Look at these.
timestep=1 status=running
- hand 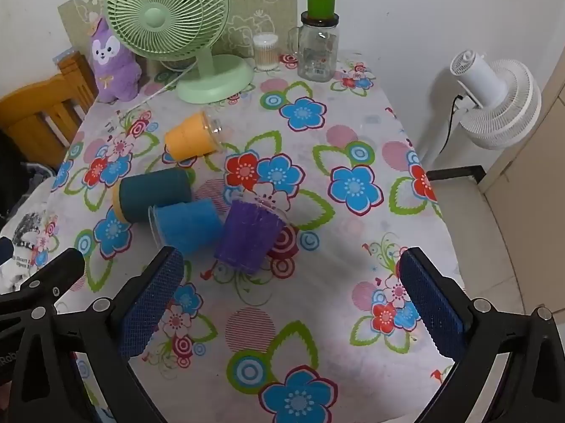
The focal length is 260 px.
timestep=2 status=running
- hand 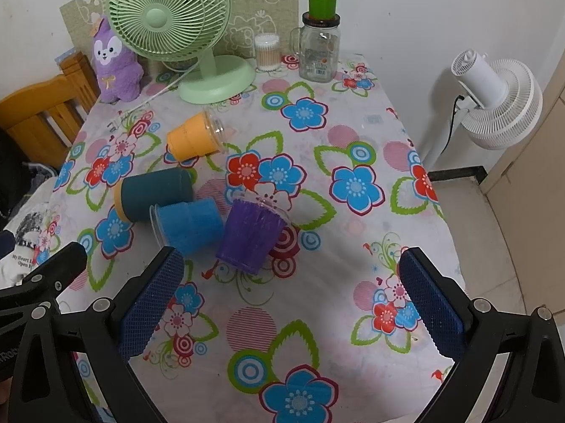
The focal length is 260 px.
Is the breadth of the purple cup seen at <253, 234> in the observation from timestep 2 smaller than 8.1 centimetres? Yes.
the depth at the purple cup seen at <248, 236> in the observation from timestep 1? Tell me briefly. Estimated at 26.9 centimetres.
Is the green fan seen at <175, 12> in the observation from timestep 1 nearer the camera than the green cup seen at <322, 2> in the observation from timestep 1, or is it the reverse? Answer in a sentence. I'd say the green fan.
